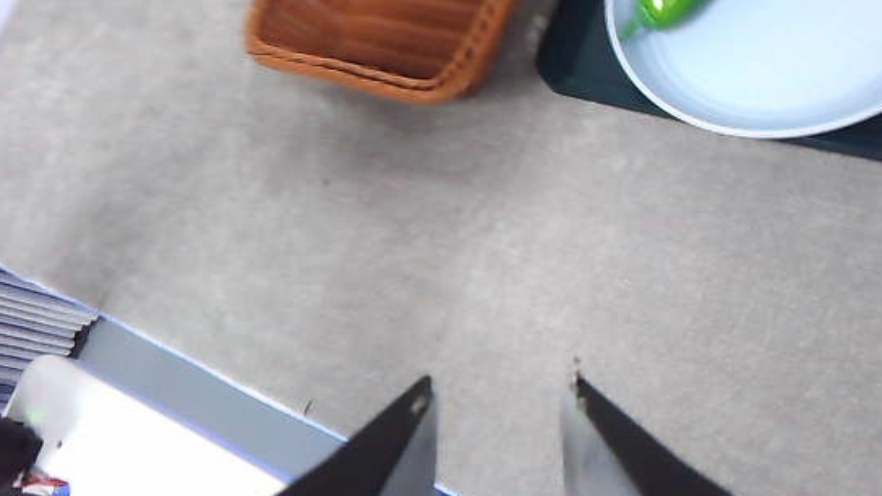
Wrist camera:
1. Looking down the gripper's axis, how far ahead of the tips is the plate at (843, 46), in cm?
~30.3 centimeters
2. left or right to line up w/ the plate at (843, 46)?
right
3. Operator here: in the gripper camera, should I jog up or down to aim at the plate at (843, 46)?
up
